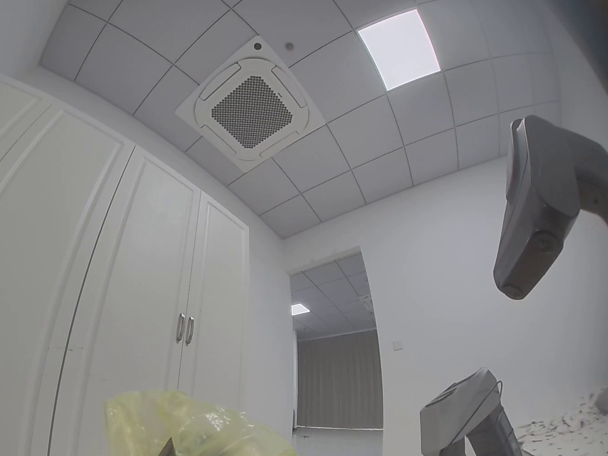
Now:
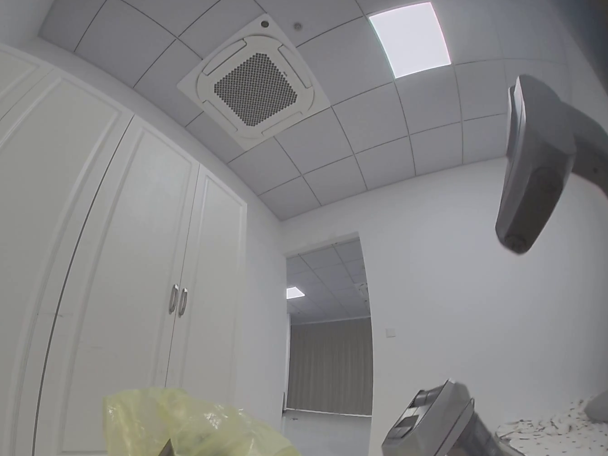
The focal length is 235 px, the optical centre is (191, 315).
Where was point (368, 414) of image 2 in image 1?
[379, 428]
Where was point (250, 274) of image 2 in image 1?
[254, 295]
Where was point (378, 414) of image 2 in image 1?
[389, 425]
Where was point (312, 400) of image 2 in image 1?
[322, 416]
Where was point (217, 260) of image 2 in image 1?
[222, 286]
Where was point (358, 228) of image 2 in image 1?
[359, 242]
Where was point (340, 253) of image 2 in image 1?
[343, 268]
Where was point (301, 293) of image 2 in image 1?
[306, 309]
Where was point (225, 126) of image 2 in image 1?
[224, 150]
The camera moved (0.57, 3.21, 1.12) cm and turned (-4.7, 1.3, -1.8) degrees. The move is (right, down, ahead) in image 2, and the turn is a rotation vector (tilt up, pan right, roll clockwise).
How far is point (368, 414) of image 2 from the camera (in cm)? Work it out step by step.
In image 1: (379, 428)
Lens distortion: too large to triangulate
Estimated depth ≈ 473.2 cm
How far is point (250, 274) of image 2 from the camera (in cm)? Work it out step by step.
In image 1: (254, 295)
Lens distortion: small
Without the rotation = (254, 295) rotated by (4.7, -1.3, 1.8) degrees = (250, 278)
Shift in y = 278 - 274 = 4 px, too small to triangulate
Estimated depth ≈ 223.7 cm
